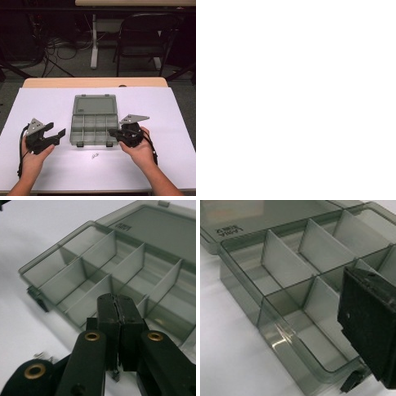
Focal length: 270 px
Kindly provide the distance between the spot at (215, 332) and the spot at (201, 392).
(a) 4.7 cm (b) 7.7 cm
a
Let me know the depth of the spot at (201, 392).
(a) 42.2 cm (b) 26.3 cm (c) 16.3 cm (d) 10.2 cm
c
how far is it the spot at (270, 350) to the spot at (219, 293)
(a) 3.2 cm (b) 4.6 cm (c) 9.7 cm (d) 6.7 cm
d
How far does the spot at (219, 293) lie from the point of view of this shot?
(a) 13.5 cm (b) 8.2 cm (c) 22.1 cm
c
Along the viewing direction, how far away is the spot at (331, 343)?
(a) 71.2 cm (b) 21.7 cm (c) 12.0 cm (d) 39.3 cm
b
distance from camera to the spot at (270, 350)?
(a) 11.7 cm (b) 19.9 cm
b
